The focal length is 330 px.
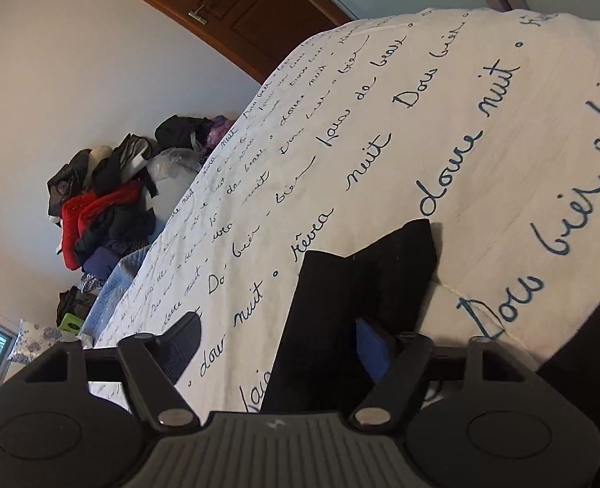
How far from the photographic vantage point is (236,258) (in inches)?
11.10

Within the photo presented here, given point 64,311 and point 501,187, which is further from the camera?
point 64,311

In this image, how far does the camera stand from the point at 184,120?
1922mm

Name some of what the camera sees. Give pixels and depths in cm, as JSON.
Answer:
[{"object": "black cloth", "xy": [350, 298], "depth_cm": 12.3}]

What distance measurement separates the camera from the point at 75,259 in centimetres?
171.6

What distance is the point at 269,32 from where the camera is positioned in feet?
6.04

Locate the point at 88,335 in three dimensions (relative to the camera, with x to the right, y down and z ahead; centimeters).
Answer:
(-72.7, 32.1, 96.6)

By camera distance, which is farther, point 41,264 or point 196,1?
point 41,264

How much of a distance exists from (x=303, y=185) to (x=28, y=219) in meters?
2.77

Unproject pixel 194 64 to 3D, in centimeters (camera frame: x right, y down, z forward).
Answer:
(-67.1, -116.6, 188.4)

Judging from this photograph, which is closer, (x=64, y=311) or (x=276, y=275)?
(x=276, y=275)

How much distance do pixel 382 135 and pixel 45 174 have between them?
8.518 ft

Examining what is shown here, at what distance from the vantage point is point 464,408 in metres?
0.06

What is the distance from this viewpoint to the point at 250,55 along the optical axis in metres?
1.90

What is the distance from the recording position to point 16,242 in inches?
81.20

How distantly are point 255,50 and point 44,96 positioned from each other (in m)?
1.51

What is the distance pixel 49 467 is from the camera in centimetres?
3.6

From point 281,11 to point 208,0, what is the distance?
473 mm
